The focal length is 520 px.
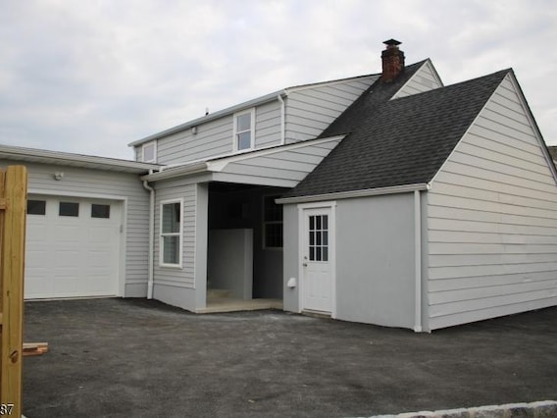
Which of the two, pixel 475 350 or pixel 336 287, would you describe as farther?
pixel 336 287

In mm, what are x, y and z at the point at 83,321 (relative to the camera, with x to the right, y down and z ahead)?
(-3562, 2053, 9567)

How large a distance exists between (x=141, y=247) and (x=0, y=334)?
9748 mm

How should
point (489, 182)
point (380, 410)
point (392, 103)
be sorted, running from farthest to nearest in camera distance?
point (392, 103), point (489, 182), point (380, 410)

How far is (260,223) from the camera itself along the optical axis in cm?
1417

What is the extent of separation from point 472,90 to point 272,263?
6391mm

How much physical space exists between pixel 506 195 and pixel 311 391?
25.5 feet

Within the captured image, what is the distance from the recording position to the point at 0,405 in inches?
131

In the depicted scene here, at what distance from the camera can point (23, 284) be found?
3448 millimetres

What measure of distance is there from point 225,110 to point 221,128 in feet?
2.27

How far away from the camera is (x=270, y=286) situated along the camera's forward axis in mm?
13827

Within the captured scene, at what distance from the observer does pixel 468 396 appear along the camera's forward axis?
511 centimetres

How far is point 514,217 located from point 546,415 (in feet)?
25.3

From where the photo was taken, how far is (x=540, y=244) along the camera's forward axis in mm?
12446

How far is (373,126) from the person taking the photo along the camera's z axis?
1260 centimetres

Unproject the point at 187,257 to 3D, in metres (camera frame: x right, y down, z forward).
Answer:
(-2.00, 1.07, 11.54)

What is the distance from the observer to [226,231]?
13.8 m

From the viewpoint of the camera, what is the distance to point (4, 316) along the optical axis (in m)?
3.32

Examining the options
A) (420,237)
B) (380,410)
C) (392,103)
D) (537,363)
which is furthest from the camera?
(392,103)

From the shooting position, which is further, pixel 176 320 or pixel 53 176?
pixel 53 176

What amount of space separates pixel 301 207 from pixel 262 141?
3.64m

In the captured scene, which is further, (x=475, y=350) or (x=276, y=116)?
(x=276, y=116)

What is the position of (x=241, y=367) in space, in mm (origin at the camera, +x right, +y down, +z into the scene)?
(-444, 1911, 6325)
